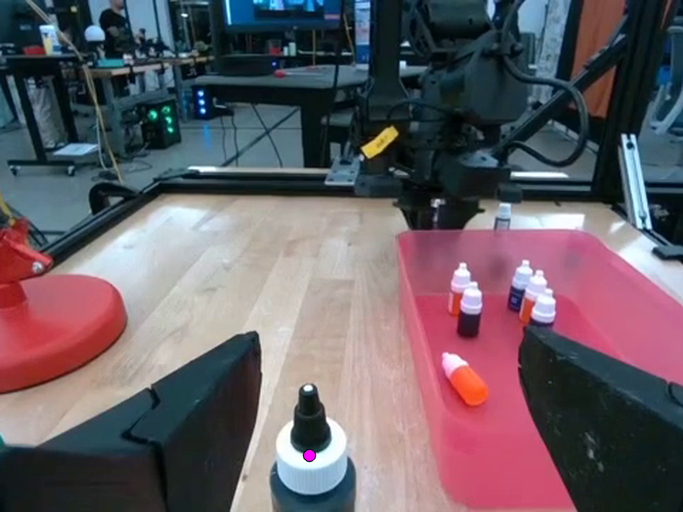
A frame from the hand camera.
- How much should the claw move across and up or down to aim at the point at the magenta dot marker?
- You'd go 2.3 cm left and 7.4 cm down.
